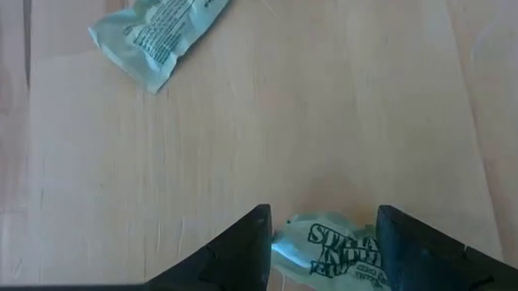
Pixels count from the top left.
wrist cam says up or down from the tool axis for the packet?
=> Down, toward the packet.
How far should the hand move laterally to line up with the packet in centimetres?
=> 0.2 cm to the right, approximately.
